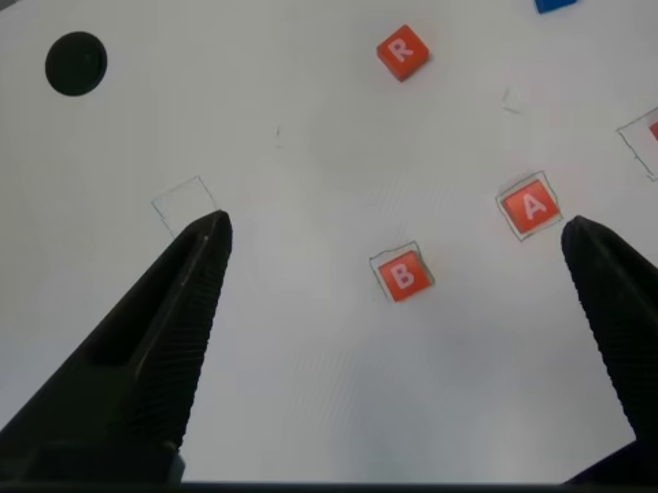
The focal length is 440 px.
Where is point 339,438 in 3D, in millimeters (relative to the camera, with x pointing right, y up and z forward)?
(8, -149, 341)

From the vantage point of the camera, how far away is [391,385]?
1.108ft

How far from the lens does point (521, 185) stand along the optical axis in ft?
1.09

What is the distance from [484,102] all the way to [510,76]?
29 mm

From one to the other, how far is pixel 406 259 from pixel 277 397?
0.15 meters

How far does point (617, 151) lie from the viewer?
32.1 cm

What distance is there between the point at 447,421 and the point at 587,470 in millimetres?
106

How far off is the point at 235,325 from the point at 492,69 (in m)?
0.29

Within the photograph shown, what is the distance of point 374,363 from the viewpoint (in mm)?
341

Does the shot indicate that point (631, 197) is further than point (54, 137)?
No

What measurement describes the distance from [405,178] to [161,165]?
0.675 ft

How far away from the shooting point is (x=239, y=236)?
1.206 feet

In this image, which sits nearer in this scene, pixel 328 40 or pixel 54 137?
pixel 328 40

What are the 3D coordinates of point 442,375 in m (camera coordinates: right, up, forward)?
(0.086, -0.099, 0.332)

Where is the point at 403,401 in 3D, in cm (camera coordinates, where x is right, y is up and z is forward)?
(5.8, -11.9, 33.5)

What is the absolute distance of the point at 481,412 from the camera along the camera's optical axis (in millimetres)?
325

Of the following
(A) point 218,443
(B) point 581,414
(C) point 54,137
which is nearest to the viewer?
(B) point 581,414

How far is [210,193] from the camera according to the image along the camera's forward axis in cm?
37.4

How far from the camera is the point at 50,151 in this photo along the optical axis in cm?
40.2

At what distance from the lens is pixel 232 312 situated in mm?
364

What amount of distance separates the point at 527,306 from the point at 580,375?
63 millimetres

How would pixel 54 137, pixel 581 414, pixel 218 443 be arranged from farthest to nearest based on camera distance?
pixel 54 137 → pixel 218 443 → pixel 581 414

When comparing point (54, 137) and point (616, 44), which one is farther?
point (54, 137)
